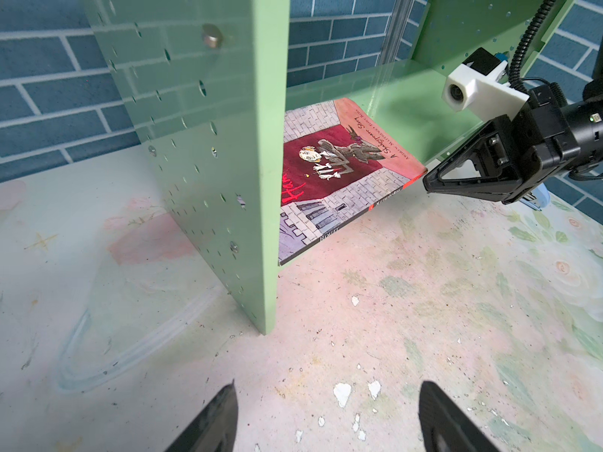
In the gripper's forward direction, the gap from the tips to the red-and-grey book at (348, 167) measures 193 mm.
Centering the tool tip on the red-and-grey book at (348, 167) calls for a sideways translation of 24 mm right.
